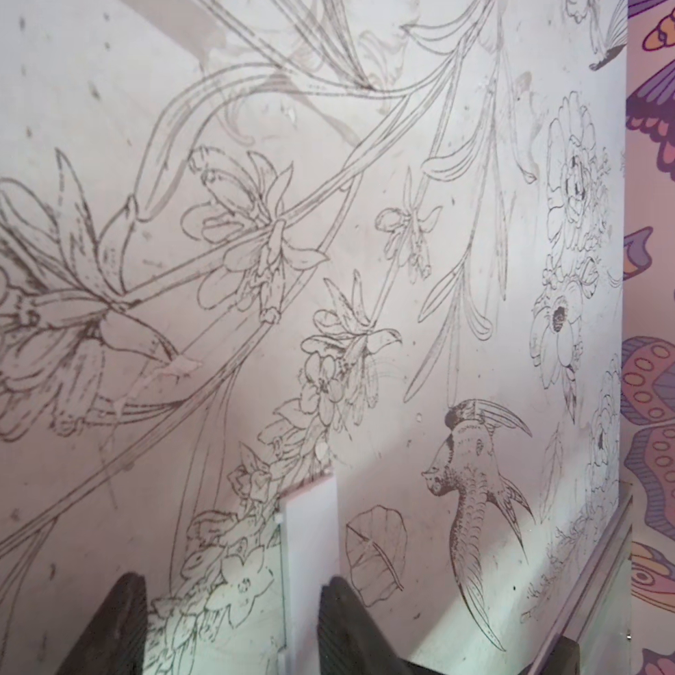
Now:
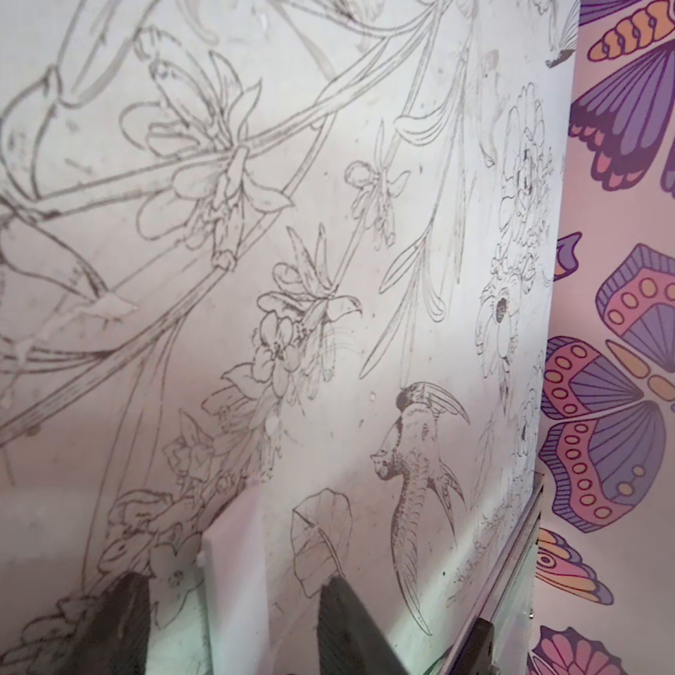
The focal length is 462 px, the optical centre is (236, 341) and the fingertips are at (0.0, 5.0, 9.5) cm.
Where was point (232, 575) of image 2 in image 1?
[291, 582]
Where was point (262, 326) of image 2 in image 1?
[306, 366]
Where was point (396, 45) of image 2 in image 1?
[418, 98]
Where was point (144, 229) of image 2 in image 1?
[203, 302]
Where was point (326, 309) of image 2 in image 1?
[365, 344]
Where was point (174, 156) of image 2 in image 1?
[224, 240]
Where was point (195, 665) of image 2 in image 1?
[264, 662]
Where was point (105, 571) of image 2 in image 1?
[187, 577]
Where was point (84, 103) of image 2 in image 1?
[154, 216]
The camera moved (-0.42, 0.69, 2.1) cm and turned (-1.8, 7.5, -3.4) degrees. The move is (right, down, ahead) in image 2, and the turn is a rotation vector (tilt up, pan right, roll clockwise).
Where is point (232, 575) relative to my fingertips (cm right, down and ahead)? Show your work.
Match in image 1: (291, 582)
Lens distortion: small, but non-square pixels can throw off triangulation
Depth ≈ 11.8 cm
Right of the camera ≈ -0.1 cm
Down from the camera ≈ 5.6 cm
From the fingertips = (right, down, depth) − fingertips = (-0.1, 5.6, 11.8) − (0.0, 5.0, 9.5) = (-0.1, 0.6, 2.3) cm
Is that point where the fingertips would close? no
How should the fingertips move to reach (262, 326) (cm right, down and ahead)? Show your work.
Match in image 1: (306, 366)
Lens distortion: small, but non-square pixels can throw off triangulation
Depth ≈ 11.8 cm
Right of the camera = (x − centre x) × depth / focal length = (262 − 236) × 11.8 / 462 = 0.7 cm
Down from the camera = (y − centre y) × depth / focal length = (326 − 341) × 11.8 / 462 = -0.4 cm
From the fingertips = (right, down, depth) − fingertips = (0.7, -0.4, 11.8) − (0.0, 5.0, 9.5) = (0.7, -5.4, 2.3) cm
Is that point where the fingertips would close? no
